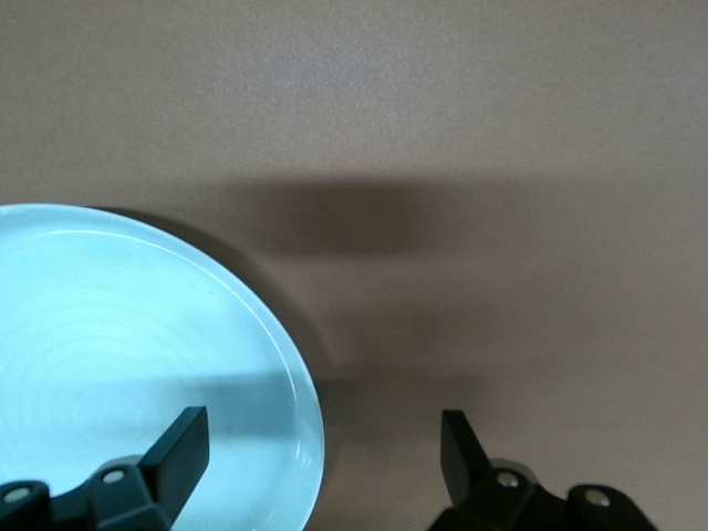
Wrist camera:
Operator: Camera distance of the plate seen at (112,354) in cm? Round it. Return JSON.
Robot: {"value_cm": 17}
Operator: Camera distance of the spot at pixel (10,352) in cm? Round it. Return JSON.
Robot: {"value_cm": 17}
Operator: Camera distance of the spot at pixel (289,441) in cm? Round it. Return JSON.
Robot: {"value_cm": 18}
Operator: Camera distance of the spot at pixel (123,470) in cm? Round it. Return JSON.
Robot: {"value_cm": 11}
